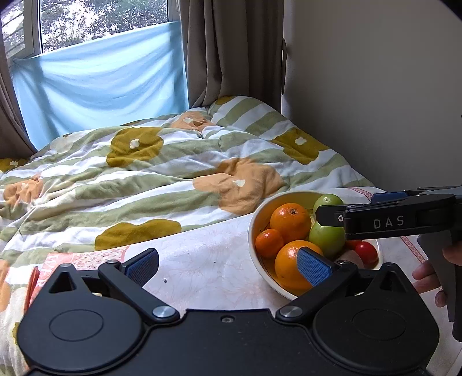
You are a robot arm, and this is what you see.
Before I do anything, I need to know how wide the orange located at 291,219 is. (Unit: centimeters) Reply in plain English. The real width of the orange located at 291,219 is roughly 5.6 cm.
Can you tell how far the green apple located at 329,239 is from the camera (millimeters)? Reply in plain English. The distance from the camera to the green apple located at 329,239 is 251 mm.
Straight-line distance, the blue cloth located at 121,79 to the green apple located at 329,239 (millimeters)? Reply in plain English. The blue cloth located at 121,79 and the green apple located at 329,239 are 1403 mm apart.
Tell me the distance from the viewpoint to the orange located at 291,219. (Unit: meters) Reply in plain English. The z-distance from the camera to the orange located at 291,219 is 0.277 m.
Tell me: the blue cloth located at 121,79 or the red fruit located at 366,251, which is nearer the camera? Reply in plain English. Of the blue cloth located at 121,79 and the red fruit located at 366,251, nearest the camera position is the red fruit.
